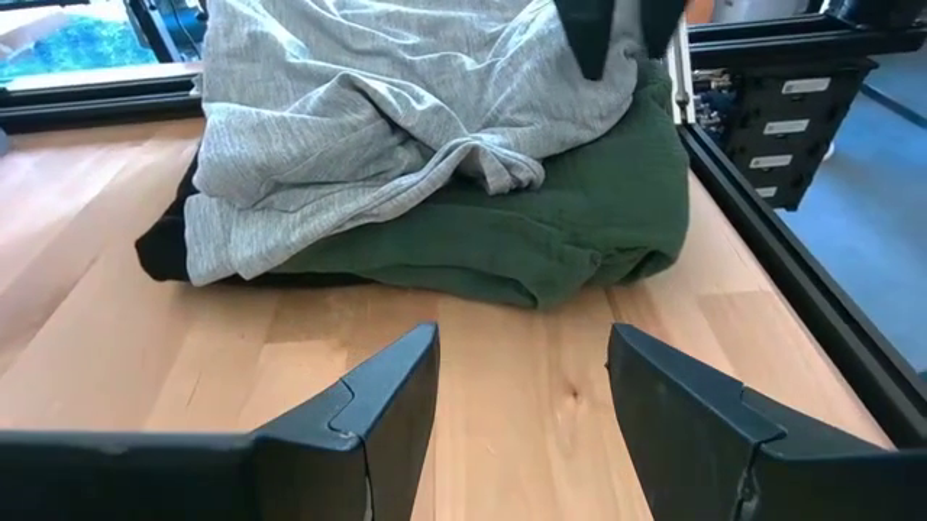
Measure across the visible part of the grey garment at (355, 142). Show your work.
Actual size ≈ 20.0 cm
Opposite edges: (203, 142), (585, 142)
Apparent size = 585 − 203 = 382 px
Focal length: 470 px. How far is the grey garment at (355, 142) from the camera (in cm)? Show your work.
Distance from the camera = focal length × actual size ÷ apparent size = 470 × 20.0 ÷ 382 = 24.6 cm
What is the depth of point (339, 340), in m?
0.25
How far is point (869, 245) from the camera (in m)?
1.35
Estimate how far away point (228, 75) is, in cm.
26.2
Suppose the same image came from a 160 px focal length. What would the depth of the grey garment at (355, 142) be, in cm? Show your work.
Distance from the camera = focal length × actual size ÷ apparent size = 160 × 20.0 ÷ 382 = 8.4 cm
